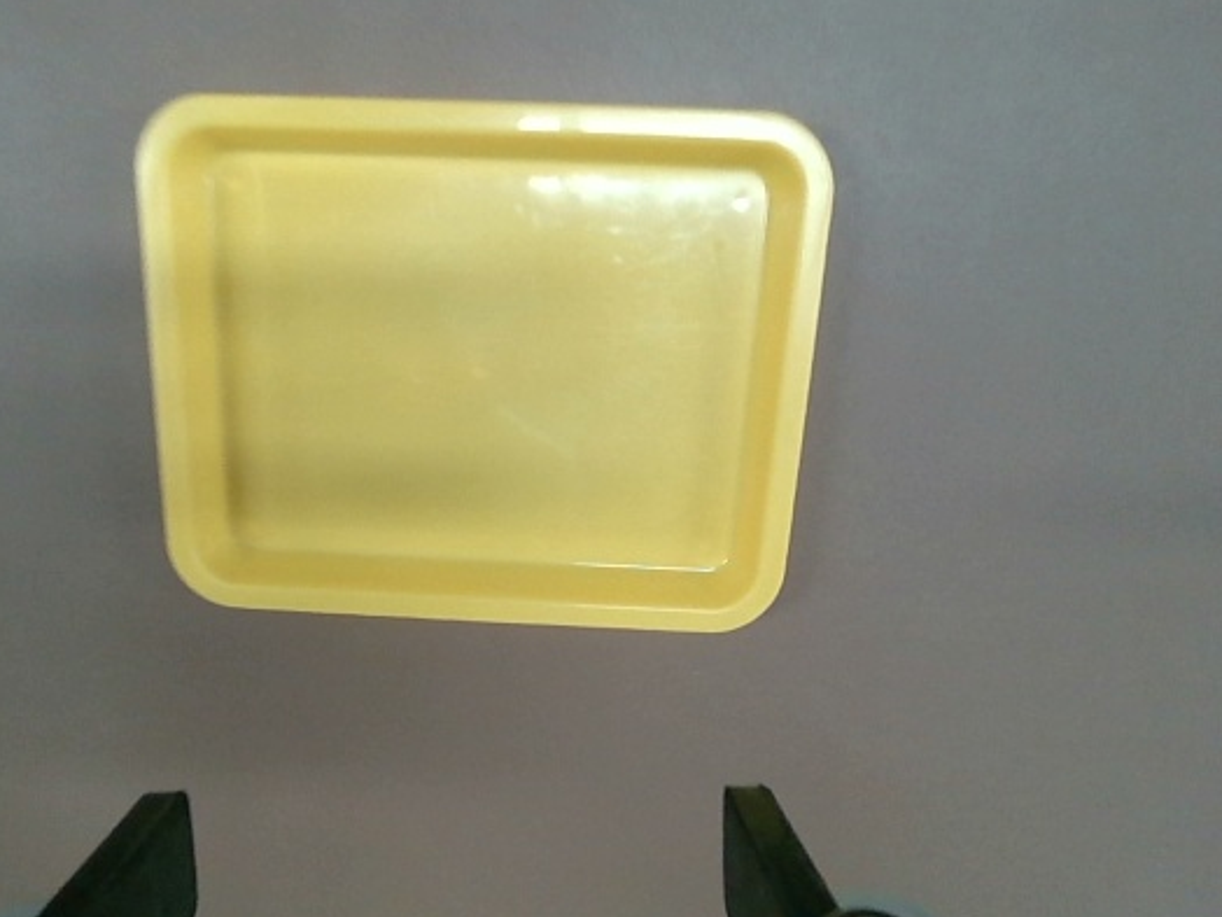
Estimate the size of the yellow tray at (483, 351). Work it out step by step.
Real size ≈ 33.0 cm
Edge pixels: (152, 345), (807, 375)
Size in the image = √((807 − 152)² + (375 − 345)²) = 656 px
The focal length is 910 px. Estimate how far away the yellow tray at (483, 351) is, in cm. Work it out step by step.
Distance from the camera = focal length × real size ÷ size in the image = 910 × 33.0 ÷ 656 = 45.8 cm
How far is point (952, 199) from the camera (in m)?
0.441
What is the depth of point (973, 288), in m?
0.453
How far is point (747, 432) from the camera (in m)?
0.479
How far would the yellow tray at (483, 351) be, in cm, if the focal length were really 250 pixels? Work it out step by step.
Distance from the camera = focal length × real size ÷ size in the image = 250 × 33.0 ÷ 656 = 12.6 cm
